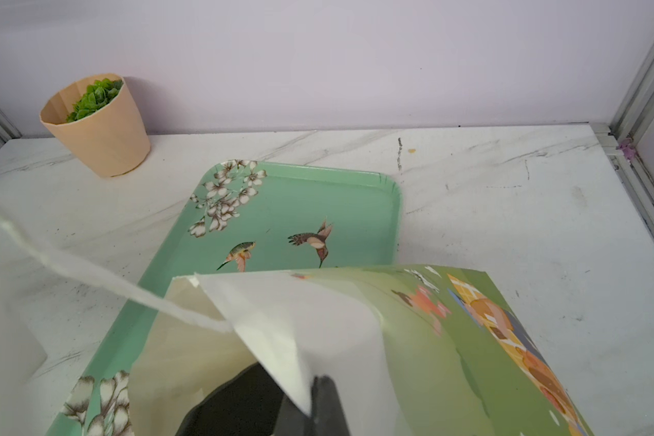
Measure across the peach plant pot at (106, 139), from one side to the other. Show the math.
True span ~ 12.4 cm
Edges: (73, 153), (131, 95)
Apparent span = sqrt((131 - 73)**2 + (153 - 95)**2) = 82 px
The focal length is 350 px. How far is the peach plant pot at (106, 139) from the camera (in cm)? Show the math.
Depth = focal length * true span / apparent span = 350 * 12.4 / 82 = 52.9 cm
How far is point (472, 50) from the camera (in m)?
0.50
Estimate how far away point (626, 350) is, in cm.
32.6
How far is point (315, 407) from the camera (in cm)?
8.2
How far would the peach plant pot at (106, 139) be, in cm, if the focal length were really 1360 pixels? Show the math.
Depth = focal length * true span / apparent span = 1360 * 12.4 / 82 = 205.7 cm
